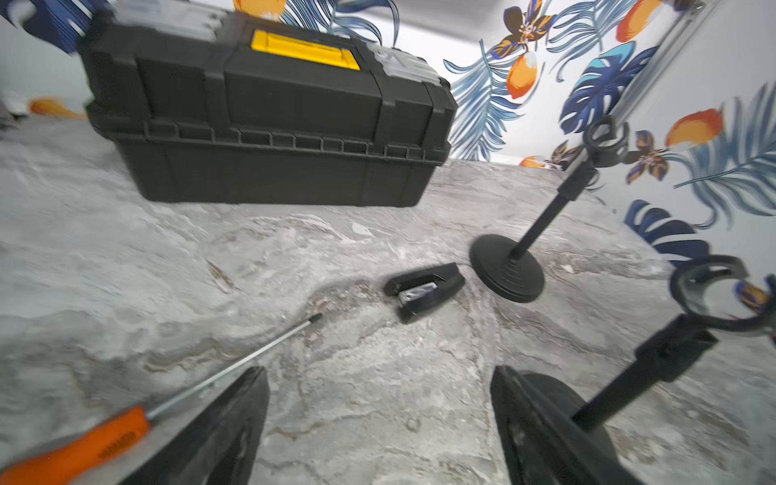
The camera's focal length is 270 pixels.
the orange-handled screwdriver seen at column 130, row 423 less than 42 cm from the end effector fingertips
Options: Yes | No
Yes

Is it a move to the right to line the TCP up with the thin silver rod seen at column 313, row 319?
Options: No | Yes
No

How far are the gripper fingertips from the black toolbox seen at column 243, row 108?
Options: 10.3 cm | 27.5 cm | 16.8 cm
27.5 cm

After a 8 cm push forward along its pointing axis, is the end effector still shy of the thin silver rod seen at column 313, row 319?
Options: No | Yes
Yes

